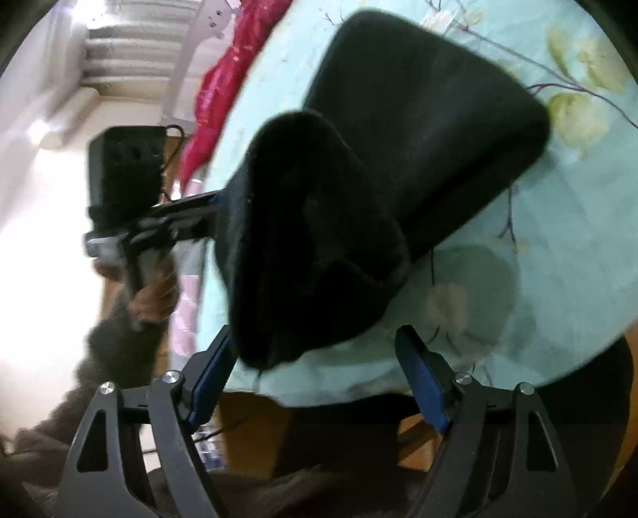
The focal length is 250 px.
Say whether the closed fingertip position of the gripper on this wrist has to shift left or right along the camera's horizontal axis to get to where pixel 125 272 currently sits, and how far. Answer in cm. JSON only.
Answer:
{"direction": "left", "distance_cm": 17.9}

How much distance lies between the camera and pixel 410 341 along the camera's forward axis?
9.9 centimetres

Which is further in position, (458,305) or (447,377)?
(458,305)

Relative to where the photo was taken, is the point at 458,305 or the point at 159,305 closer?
the point at 458,305

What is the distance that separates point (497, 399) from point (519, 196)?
0.284ft

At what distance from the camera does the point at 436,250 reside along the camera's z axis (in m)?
0.126

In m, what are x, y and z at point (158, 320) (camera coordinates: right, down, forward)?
(-0.186, 0.070, 0.238)

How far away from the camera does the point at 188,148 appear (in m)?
1.194

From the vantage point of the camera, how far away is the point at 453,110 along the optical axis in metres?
0.094

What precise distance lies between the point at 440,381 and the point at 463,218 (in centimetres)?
8.0

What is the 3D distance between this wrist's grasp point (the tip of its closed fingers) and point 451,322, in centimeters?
7.5

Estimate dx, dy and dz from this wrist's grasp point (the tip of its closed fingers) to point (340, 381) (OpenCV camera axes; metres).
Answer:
(0.020, 0.067, 0.066)

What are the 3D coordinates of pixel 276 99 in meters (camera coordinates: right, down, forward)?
(-0.076, -0.304, 0.381)

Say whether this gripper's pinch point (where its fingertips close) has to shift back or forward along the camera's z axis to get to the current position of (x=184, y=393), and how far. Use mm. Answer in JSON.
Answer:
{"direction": "back", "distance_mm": 64}

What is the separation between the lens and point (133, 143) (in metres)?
0.155

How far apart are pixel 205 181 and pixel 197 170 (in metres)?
0.129

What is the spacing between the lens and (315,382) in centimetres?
22.3

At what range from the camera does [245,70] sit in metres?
0.761

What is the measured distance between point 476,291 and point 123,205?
268 millimetres

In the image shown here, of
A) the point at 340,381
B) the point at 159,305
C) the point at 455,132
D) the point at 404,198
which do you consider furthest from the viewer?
the point at 159,305

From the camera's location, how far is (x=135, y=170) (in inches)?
6.61

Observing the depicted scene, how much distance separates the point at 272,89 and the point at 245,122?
17.7cm

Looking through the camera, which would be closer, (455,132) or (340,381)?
(455,132)

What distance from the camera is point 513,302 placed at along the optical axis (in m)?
0.086

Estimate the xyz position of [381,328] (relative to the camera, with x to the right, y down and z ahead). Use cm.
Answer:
(4.4, 4.5, 15.9)

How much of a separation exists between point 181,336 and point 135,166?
0.828 meters

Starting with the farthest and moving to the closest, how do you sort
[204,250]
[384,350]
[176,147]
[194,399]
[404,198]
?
[176,147] → [204,250] → [384,350] → [404,198] → [194,399]
